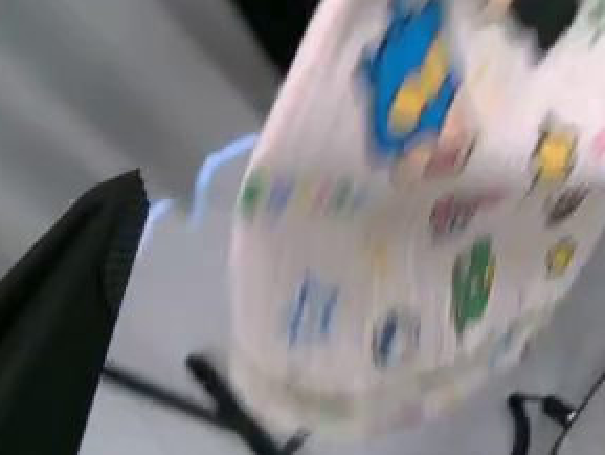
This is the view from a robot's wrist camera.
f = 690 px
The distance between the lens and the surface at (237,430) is 45.4 inches.
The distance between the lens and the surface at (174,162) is 57.8 inches.
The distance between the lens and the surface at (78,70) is 48.3 inches.
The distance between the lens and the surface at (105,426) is 51.9 inches.
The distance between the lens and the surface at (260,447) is 45.5 inches.
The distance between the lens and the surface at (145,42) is 50.1 inches.
